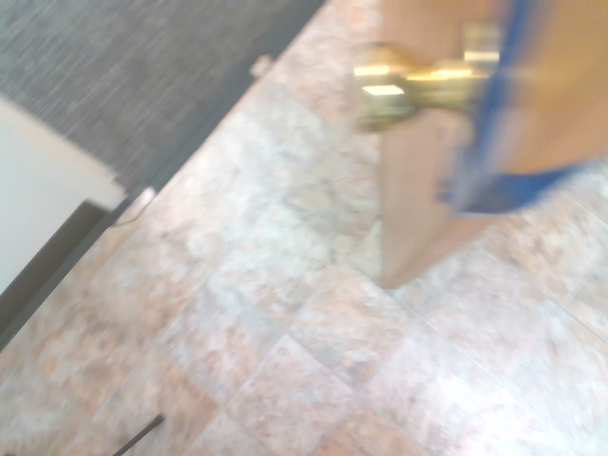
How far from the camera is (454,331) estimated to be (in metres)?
1.22

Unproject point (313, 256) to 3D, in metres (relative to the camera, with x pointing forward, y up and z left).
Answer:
(1.262, -0.076, -0.019)

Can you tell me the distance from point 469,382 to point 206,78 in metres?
0.90

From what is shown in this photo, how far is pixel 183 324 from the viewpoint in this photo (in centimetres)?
125.8

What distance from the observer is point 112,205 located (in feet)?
4.32

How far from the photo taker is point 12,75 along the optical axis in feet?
4.57

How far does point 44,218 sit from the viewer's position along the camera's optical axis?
3.799ft

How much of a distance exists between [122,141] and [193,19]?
340 mm

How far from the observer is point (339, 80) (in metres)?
1.32

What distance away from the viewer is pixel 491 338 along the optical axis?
3.978 feet

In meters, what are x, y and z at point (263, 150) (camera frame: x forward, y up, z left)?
(1.307, 0.164, 0.095)

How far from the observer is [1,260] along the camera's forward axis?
3.756 feet

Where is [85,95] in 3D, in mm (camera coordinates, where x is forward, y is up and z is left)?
(1371, 300, 518)

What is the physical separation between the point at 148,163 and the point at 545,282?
36.06 inches

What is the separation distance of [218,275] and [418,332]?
0.45 m

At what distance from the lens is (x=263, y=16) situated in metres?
1.38

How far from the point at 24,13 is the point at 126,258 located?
2.203 ft

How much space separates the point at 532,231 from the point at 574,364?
28.5 centimetres
